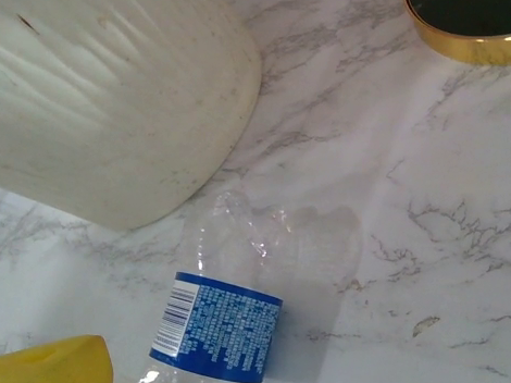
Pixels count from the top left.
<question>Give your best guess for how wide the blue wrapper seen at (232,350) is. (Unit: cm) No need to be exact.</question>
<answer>5 cm</answer>
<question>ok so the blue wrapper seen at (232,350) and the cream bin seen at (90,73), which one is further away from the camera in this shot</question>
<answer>the cream bin</answer>
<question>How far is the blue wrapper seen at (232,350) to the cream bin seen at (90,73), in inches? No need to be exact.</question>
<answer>7 in</answer>
